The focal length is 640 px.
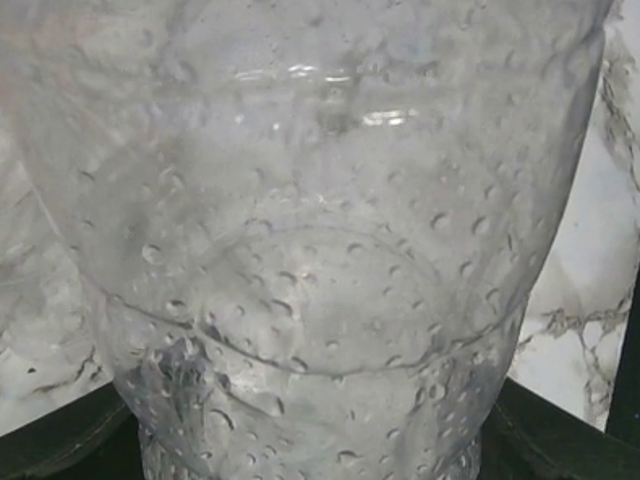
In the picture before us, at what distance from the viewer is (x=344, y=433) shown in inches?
3.10

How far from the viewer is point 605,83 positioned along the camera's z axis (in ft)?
1.422

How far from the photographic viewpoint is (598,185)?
384mm

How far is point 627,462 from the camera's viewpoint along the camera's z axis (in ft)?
0.235

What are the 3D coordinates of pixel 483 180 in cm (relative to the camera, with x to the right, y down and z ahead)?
(2.0, -0.7, 7.5)

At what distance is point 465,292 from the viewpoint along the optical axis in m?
0.079

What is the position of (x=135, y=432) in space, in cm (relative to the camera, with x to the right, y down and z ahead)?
(-2.8, 2.9, 9.6)

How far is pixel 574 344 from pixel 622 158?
5.70 inches

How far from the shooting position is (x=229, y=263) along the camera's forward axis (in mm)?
75

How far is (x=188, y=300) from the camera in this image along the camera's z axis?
77mm

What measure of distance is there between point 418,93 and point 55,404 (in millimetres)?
256

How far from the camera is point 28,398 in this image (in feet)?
0.905

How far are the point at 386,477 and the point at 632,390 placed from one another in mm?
285

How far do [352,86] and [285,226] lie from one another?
17 millimetres

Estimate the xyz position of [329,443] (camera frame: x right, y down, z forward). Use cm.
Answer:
(0.1, 2.6, 7.9)

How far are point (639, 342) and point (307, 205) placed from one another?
31.9 centimetres

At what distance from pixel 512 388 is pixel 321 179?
5.6cm

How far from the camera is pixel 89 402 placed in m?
0.100
